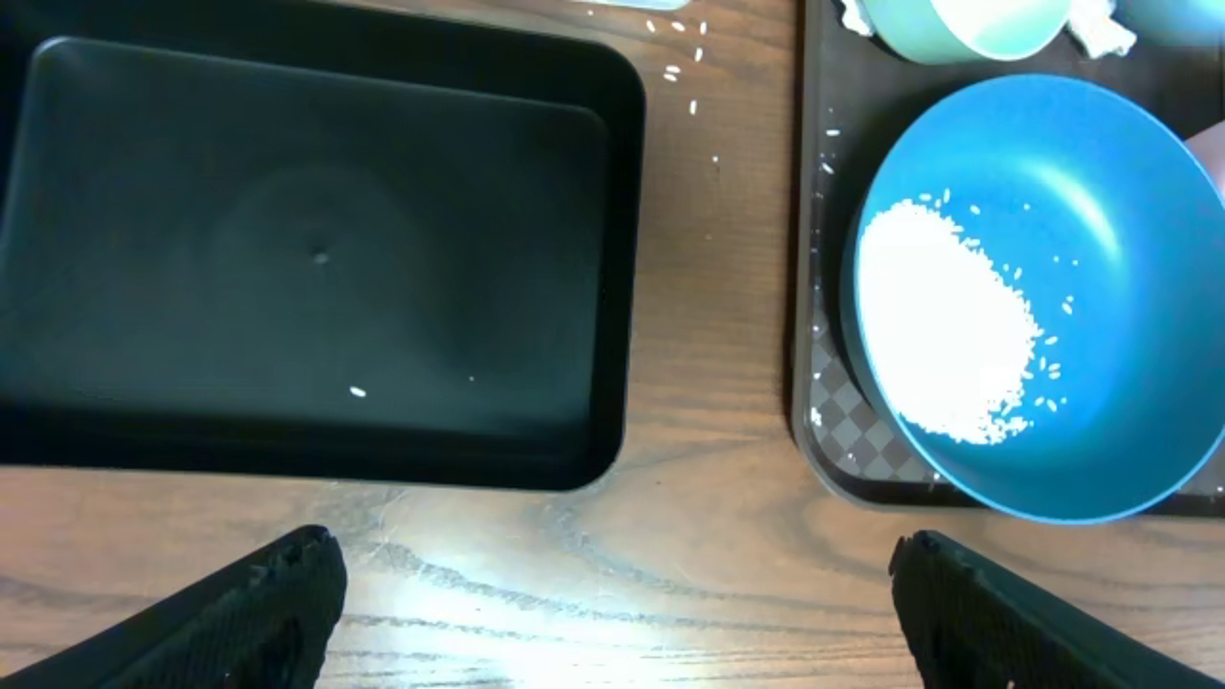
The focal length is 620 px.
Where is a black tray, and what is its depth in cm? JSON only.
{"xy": [320, 217], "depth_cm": 26.8}
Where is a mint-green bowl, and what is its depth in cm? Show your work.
Pixel: (942, 31)
Endpoints: (877, 32), (1057, 32)
Size in the image = 1057 − 877 = 180 px
Physical size ≈ 8.2 cm
Depth = focal length × physical size ÷ size in the image = 620 × 8.2 ÷ 180 = 28.2 cm
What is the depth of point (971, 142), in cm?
30.2
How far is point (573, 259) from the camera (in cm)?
28.5
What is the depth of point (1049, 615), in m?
0.066
